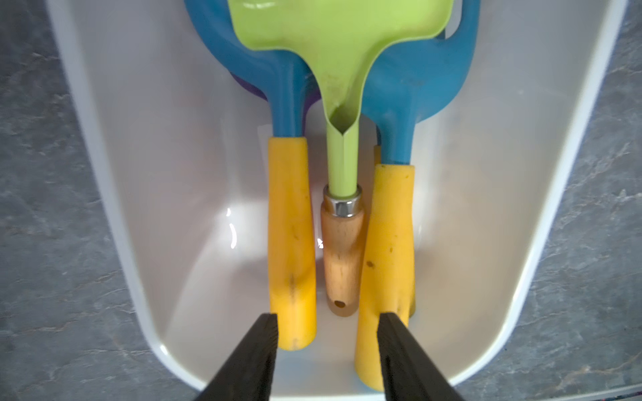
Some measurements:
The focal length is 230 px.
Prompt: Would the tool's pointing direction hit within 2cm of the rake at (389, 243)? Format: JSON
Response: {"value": false}

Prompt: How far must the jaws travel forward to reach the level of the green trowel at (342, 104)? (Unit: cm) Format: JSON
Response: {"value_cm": 2.9}

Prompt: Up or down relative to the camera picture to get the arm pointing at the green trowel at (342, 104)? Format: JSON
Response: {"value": "up"}

